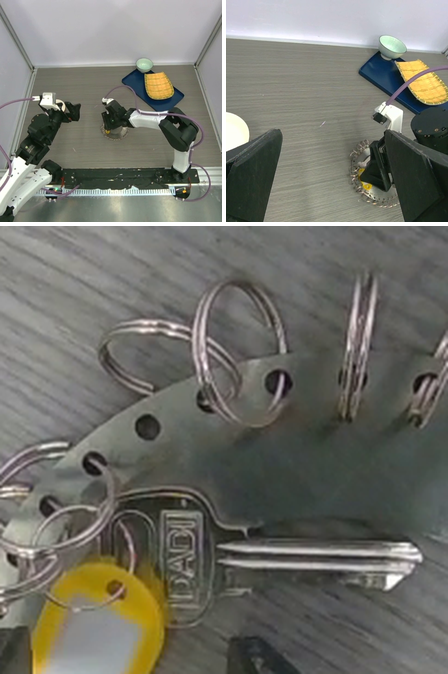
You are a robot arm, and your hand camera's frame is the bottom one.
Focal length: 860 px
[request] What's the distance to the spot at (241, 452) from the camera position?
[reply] 14.3 cm.
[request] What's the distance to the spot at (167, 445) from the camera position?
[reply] 14.4 cm.
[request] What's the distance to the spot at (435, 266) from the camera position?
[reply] 13.4 cm.
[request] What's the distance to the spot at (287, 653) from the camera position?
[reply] 14.7 cm.
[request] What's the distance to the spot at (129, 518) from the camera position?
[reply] 14.6 cm.
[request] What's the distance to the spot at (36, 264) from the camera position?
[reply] 14.3 cm.
